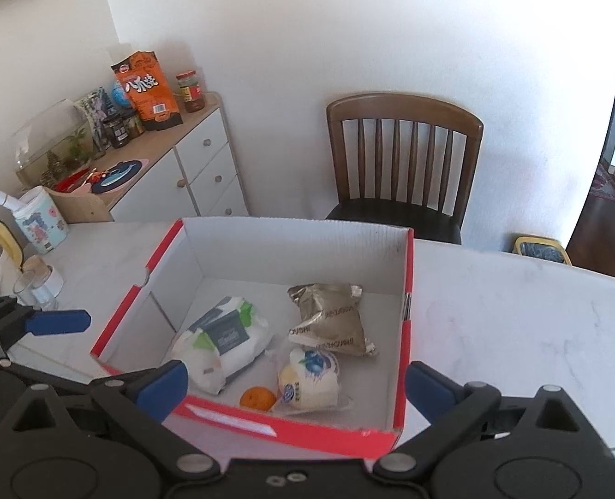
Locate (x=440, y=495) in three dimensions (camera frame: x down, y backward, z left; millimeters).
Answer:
(39, -42, -22)

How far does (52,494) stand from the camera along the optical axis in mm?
34

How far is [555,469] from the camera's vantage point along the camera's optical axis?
4.1 centimetres

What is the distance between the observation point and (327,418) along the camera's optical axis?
0.303 metres

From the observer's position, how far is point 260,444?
0.290 m

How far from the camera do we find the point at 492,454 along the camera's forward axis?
50mm

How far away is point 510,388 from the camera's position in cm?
29.6

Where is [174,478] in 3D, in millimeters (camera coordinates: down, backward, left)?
(40, -48, 24)

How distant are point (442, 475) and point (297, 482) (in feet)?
0.084

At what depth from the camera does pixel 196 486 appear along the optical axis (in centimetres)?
4.6

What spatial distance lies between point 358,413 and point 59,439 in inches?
11.76

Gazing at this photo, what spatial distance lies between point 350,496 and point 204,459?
0.092ft

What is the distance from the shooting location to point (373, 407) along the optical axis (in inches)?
12.00

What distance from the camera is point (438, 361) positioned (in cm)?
33.3

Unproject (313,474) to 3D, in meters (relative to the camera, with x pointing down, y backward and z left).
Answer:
(0.039, -0.051, -0.001)
